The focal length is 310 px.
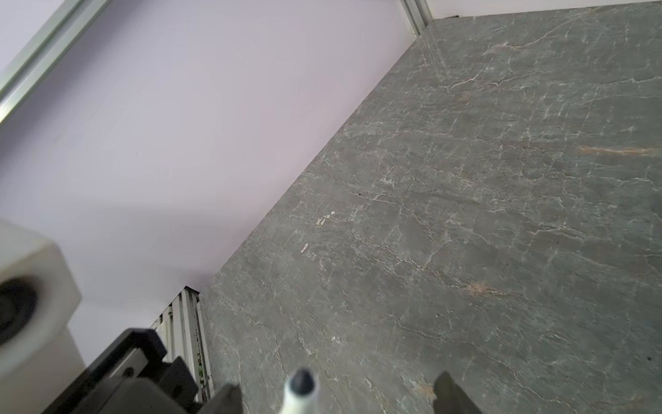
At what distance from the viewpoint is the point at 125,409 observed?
115 millimetres

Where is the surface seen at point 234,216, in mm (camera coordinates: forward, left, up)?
(633, 192, -20)

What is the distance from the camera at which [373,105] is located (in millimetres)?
599

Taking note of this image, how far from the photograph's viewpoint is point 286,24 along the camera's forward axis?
0.559 metres

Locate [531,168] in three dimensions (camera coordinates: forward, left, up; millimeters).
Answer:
(327, -215, 38)

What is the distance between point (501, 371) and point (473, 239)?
0.124m

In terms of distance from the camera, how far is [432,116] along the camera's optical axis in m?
0.476

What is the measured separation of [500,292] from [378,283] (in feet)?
0.440

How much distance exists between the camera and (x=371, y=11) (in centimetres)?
61.4

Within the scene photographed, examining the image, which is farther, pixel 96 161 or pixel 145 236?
pixel 145 236

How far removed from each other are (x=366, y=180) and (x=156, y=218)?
0.388 m

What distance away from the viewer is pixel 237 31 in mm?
532

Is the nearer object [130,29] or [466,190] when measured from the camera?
[466,190]

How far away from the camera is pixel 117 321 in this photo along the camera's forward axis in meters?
0.615

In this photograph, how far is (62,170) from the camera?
49.9cm

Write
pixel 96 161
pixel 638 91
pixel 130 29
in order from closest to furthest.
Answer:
pixel 638 91, pixel 130 29, pixel 96 161

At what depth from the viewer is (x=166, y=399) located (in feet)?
0.400

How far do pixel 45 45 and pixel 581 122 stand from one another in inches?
25.87

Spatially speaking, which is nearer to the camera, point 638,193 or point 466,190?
point 638,193

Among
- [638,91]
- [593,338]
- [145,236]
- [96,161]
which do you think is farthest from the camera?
[145,236]

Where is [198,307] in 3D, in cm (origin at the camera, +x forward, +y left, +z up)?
(59.9, 25.4, -18.3)

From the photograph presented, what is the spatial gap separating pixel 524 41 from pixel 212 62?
47.5 centimetres

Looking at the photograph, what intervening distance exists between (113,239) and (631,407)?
0.692 m
